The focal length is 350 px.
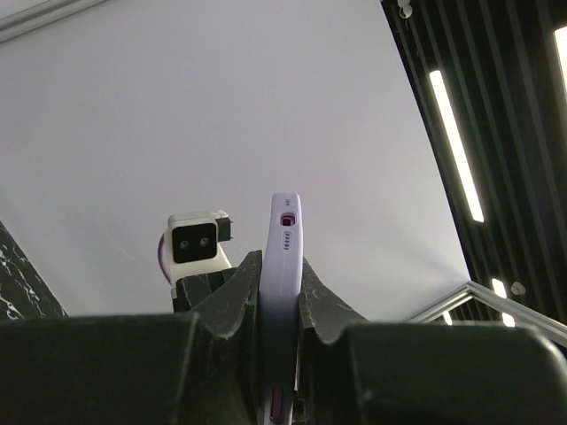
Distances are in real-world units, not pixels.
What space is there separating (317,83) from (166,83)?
33.9 centimetres

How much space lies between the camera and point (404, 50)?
252.2 centimetres

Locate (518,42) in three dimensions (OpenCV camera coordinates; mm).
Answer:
(1180, -877, 1724)

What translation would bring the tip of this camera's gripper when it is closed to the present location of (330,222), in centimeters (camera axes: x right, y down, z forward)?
(11.6, -0.2, 72.7)

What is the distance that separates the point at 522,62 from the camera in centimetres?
176.6

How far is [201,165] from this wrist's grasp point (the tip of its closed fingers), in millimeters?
679

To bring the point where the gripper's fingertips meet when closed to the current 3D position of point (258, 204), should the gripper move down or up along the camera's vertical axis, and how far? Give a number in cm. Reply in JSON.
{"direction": "up", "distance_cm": 4.7}

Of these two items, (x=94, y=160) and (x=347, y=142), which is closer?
(x=94, y=160)

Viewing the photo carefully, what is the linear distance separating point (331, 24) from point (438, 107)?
2.00m

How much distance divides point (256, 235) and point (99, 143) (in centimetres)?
40.2

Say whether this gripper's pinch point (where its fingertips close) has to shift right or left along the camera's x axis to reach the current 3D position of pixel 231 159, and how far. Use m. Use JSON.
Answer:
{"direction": "left", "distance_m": 0.121}

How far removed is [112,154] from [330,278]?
59.9 cm

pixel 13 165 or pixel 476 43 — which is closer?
pixel 13 165

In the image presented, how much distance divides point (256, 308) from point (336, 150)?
2.558 feet

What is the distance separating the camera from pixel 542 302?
242.3 cm

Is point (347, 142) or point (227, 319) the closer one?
point (227, 319)

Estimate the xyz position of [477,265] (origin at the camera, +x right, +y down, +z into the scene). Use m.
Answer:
(1.642, 0.421, 2.915)

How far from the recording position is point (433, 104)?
8.269ft

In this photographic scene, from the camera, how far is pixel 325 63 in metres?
0.80

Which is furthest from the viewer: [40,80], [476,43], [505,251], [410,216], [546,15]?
[505,251]

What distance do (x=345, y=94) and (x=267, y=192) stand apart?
0.981 ft

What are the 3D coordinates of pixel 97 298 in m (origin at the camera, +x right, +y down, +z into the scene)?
(-0.434, 0.193, 0.795)

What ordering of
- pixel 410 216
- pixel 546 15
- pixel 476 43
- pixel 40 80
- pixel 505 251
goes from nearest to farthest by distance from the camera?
pixel 40 80, pixel 410 216, pixel 546 15, pixel 476 43, pixel 505 251

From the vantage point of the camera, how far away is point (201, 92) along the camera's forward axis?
2.489 ft

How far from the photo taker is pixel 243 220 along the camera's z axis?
2.728 feet

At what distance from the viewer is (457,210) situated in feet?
9.32

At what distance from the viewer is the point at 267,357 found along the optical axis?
94 mm
